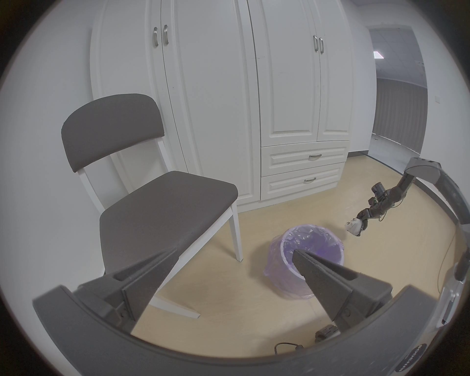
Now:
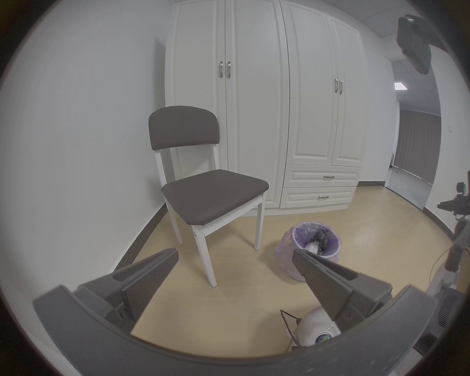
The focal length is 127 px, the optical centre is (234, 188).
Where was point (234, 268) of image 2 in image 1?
[217, 290]
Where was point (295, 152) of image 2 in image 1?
[271, 130]
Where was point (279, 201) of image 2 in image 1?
[259, 193]
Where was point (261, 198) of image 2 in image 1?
[231, 210]
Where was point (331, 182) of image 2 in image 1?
[318, 161]
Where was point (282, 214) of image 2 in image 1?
[264, 206]
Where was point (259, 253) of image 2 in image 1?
[243, 265]
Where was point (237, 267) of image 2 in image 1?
[219, 288]
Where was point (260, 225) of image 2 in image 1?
[237, 238]
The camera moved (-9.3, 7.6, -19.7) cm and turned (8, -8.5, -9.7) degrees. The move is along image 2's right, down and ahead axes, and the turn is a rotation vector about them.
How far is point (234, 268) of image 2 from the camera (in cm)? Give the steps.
In image 1: (217, 290)
Lens distortion: too large to triangulate
Depth by eye ~ 61.3 cm
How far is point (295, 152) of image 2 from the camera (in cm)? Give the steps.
In image 1: (271, 130)
Lens distortion: too large to triangulate
Depth by eye ~ 80.6 cm
